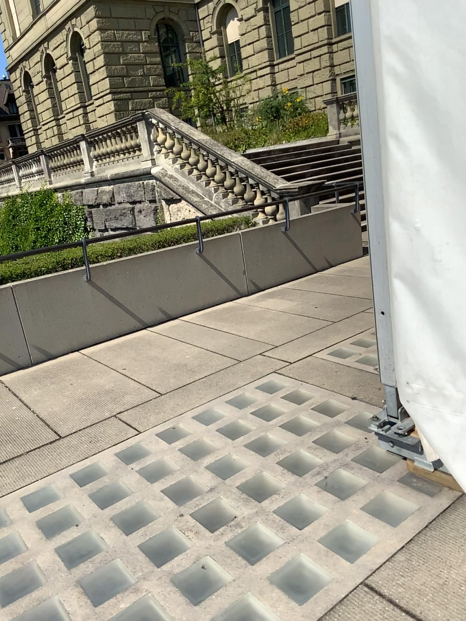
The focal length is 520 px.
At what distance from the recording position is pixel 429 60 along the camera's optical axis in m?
1.84

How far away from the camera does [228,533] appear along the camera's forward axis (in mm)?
2191

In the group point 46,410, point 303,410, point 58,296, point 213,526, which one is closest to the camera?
point 213,526

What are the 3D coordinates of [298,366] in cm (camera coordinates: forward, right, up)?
(383, 50, -47)

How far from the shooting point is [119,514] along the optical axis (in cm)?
241

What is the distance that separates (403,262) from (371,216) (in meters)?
0.25

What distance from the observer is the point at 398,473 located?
2438 millimetres

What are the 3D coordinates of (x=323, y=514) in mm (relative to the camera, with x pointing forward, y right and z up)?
(2225, 393, -910)

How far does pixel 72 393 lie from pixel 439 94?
3.21 metres

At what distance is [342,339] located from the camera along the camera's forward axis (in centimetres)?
420

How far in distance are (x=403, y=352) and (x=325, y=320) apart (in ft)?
8.23

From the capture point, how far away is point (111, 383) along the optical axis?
159 inches

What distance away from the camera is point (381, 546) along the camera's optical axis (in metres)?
2.00

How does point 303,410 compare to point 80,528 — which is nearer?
point 80,528

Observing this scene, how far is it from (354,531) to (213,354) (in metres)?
2.40

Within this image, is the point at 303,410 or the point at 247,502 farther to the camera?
the point at 303,410

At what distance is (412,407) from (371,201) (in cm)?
94

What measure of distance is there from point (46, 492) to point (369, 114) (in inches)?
93.7

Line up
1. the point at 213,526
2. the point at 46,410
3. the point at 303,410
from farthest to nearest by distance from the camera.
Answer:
the point at 46,410 → the point at 303,410 → the point at 213,526

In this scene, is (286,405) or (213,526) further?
(286,405)

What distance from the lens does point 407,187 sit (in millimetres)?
2055

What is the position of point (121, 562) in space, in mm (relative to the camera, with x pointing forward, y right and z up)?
(2113, -453, -1063)

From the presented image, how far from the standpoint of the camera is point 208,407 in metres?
3.36
